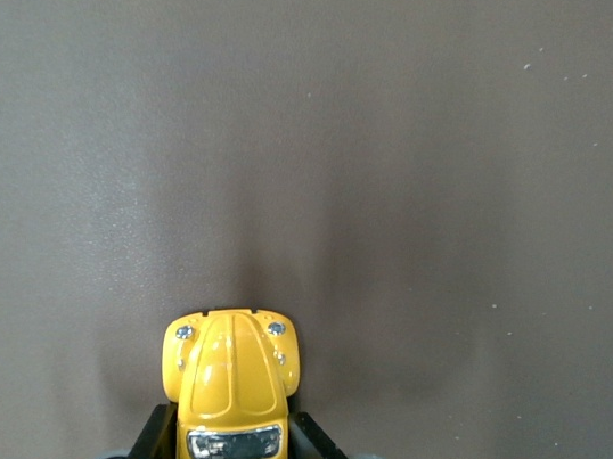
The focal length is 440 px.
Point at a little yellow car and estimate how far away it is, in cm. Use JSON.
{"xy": [230, 421], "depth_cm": 13.2}
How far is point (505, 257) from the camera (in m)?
0.172
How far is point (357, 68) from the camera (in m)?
0.161
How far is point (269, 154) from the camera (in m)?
0.162
